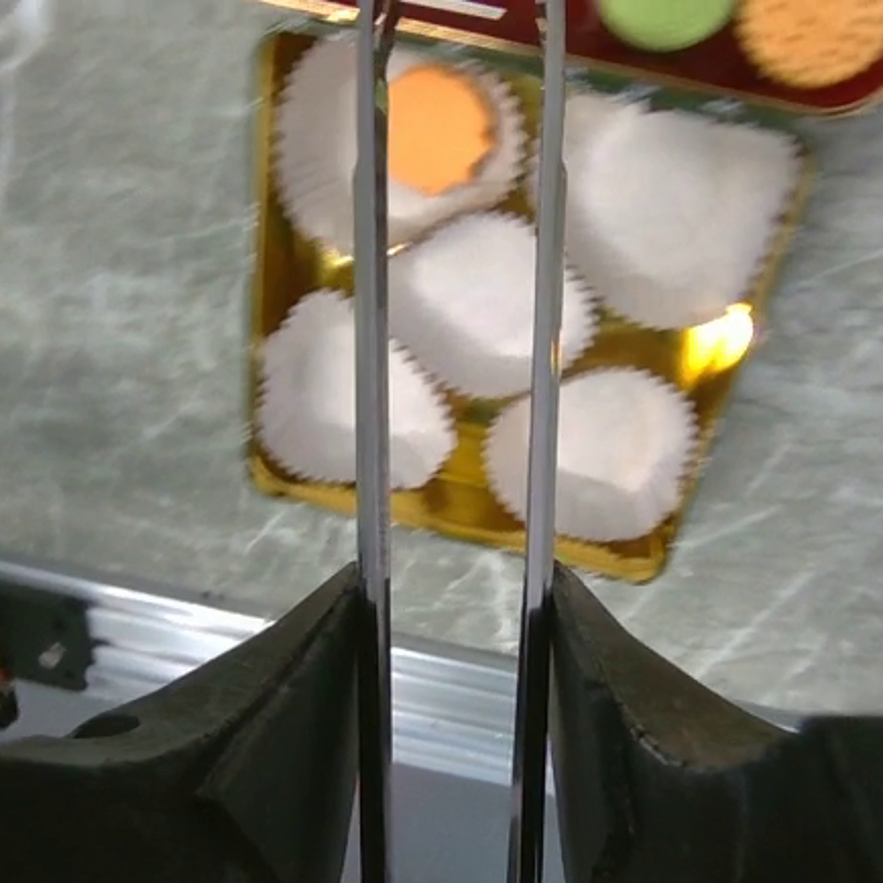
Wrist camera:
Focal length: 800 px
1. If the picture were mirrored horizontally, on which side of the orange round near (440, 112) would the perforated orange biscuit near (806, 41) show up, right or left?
left
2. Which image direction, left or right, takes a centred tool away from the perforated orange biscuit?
left
